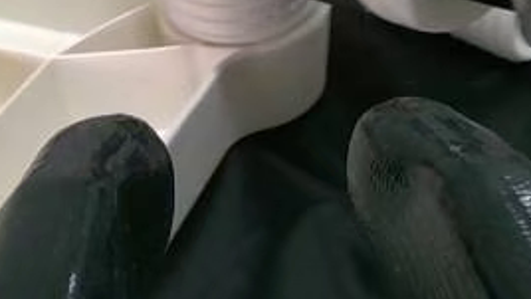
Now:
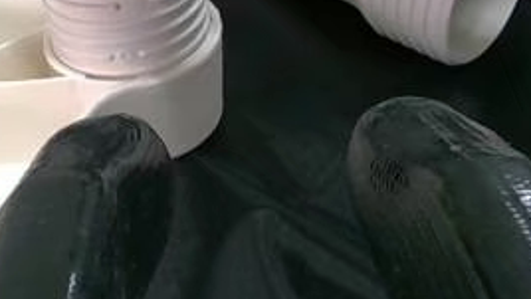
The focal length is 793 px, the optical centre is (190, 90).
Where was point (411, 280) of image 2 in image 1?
on the gripper
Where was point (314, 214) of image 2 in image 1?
hidden
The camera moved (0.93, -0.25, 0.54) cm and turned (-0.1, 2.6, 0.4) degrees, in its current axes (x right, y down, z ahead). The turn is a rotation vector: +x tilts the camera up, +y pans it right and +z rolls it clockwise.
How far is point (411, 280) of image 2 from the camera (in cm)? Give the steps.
Match in image 1: it moves with the camera, so can't triangulate
Depth by eye ≈ 8.0 cm
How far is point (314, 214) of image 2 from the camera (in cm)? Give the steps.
Match in image 1: hidden, so can't triangulate
Depth by eye ≈ 24.5 cm
